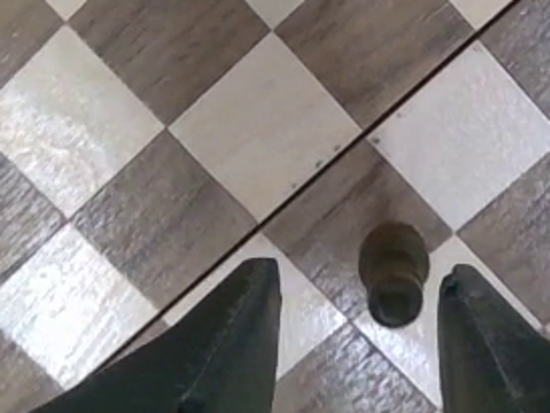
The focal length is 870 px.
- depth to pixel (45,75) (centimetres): 19
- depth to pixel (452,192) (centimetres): 18
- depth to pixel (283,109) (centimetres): 18
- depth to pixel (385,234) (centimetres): 18
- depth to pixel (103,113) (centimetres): 19
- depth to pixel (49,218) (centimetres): 20
